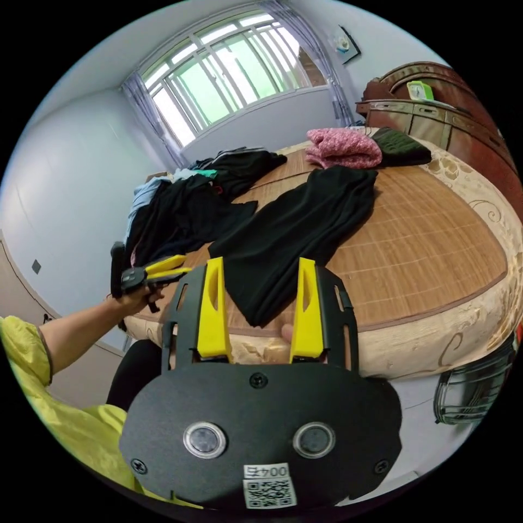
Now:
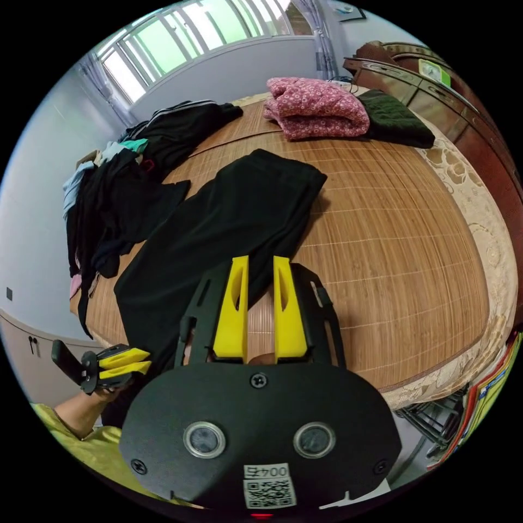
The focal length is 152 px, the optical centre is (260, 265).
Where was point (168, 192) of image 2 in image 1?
[238, 209]
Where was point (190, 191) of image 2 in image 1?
[258, 208]
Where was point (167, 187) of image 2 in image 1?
[236, 205]
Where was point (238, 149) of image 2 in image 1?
[291, 183]
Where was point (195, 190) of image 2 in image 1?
[263, 207]
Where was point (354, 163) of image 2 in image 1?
[376, 183]
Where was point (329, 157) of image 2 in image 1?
hidden
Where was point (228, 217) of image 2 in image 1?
[298, 215]
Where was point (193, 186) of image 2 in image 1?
[260, 205]
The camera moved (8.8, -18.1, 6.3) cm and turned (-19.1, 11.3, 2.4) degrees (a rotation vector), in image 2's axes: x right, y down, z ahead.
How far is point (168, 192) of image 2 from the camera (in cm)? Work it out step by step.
In image 1: (238, 209)
Lens distortion: too large to triangulate
Depth by eye ~ 41.5 cm
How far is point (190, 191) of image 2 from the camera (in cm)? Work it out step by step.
In image 1: (258, 208)
Lens distortion: too large to triangulate
Depth by eye ~ 40.2 cm
